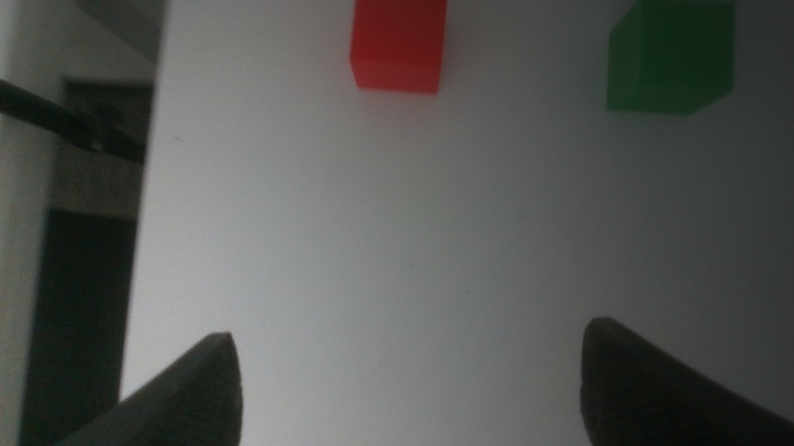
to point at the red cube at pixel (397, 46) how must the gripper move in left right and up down 0.3cm left and 4.8cm up, roughly.
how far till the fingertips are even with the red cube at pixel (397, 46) 20.3cm.
